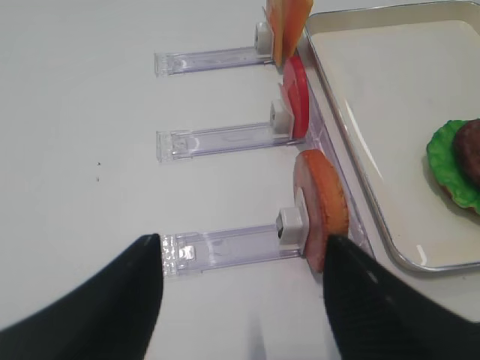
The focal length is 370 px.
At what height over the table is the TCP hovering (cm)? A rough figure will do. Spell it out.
Twenty centimetres.

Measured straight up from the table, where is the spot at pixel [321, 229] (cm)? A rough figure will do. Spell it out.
Eight centimetres.

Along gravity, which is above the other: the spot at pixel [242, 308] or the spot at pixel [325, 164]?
The spot at pixel [325, 164].

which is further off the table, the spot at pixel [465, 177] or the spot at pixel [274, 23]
The spot at pixel [274, 23].

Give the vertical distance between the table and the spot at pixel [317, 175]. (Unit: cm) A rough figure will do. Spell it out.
Ten centimetres.

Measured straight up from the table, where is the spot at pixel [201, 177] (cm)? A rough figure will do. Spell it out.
Zero centimetres.

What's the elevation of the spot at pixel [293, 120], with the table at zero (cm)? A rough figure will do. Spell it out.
Four centimetres.

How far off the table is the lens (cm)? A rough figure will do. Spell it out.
Thirty-one centimetres.

